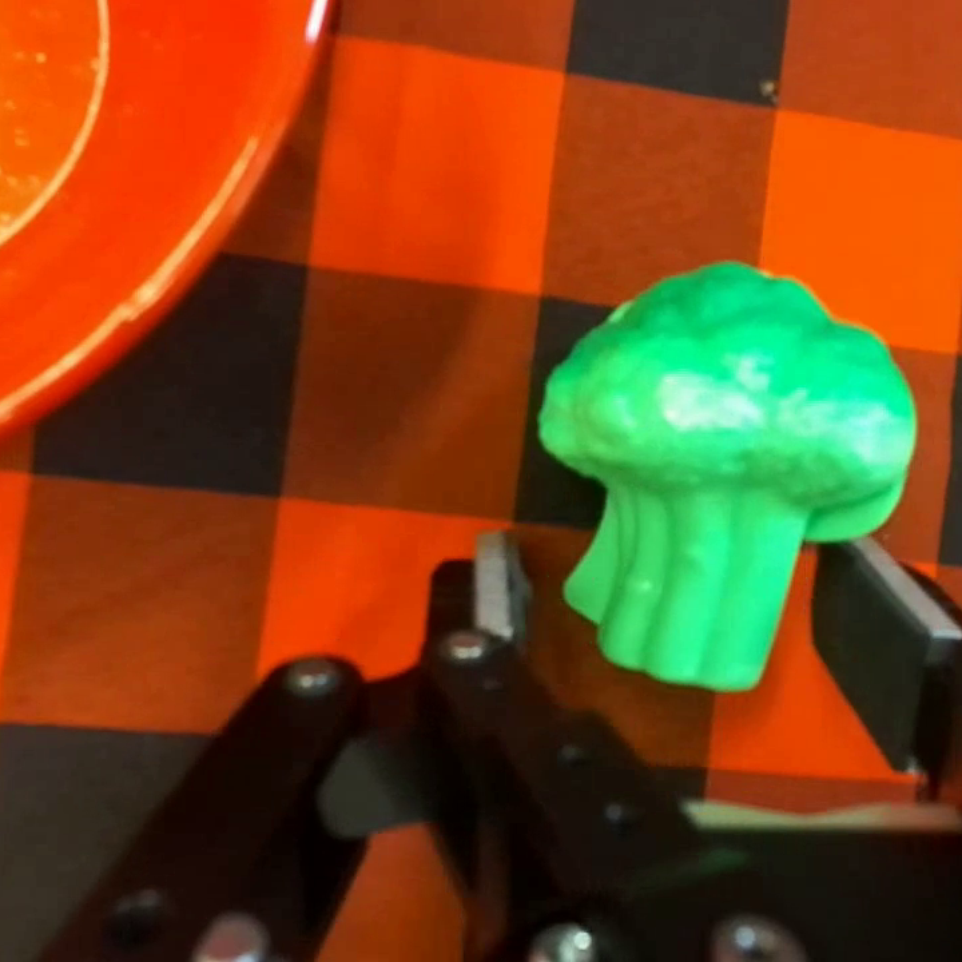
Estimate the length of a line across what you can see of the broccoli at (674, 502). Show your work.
Physical size ≈ 5.8 cm
Edge pixels: (585, 615), (825, 311)
Size in pixels = √((825 − 585)² + (615 − 311)²) = 387 px
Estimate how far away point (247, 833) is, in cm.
9.2
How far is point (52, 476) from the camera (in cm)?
16.6
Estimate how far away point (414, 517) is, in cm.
17.5
